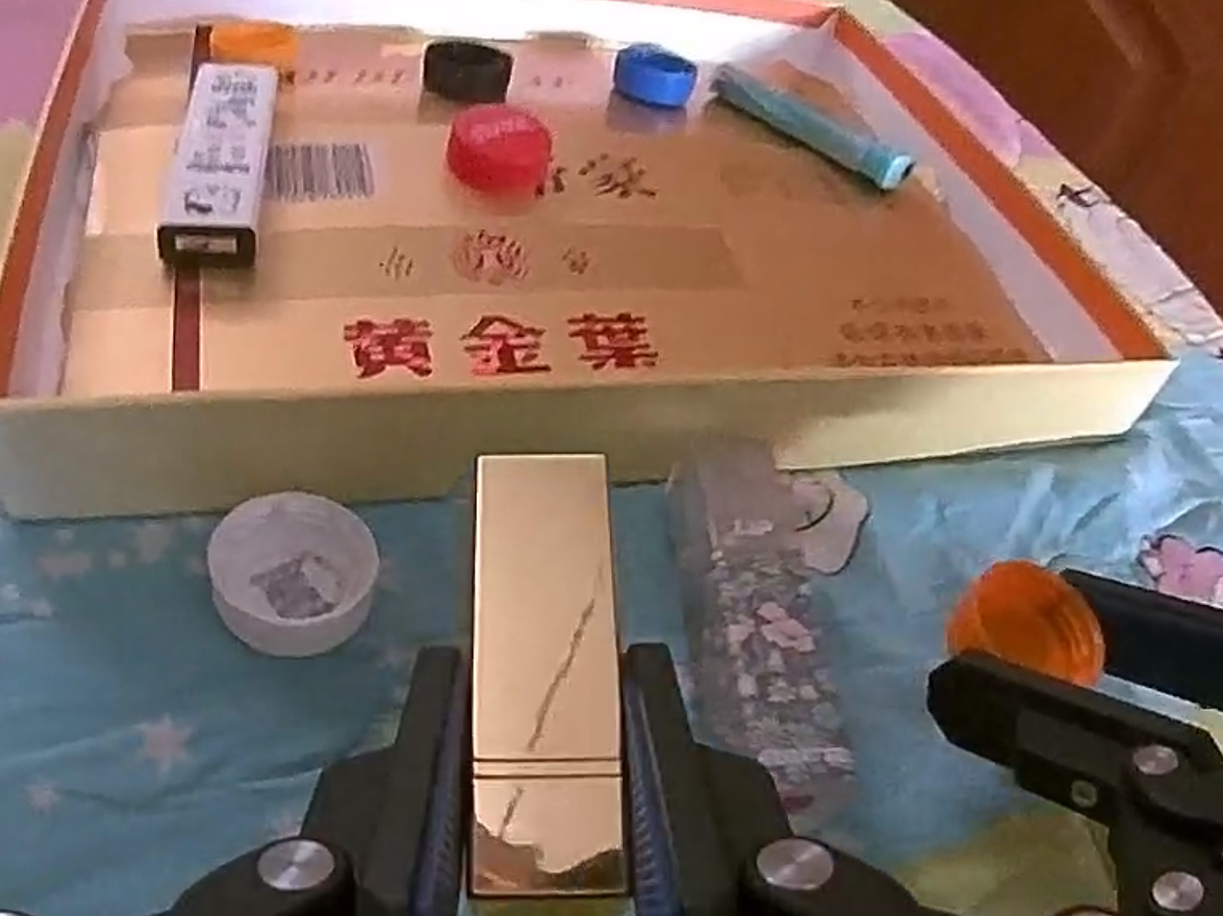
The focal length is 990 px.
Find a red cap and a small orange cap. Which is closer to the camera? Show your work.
Red cap: at (499, 149), depth ≈ 26.8 cm
Small orange cap: at (1018, 613), depth ≈ 16.5 cm
Compare the depths: 16.5 < 26.8
Closer: small orange cap
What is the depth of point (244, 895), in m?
0.073
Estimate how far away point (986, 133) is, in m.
0.414
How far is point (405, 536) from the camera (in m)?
0.190
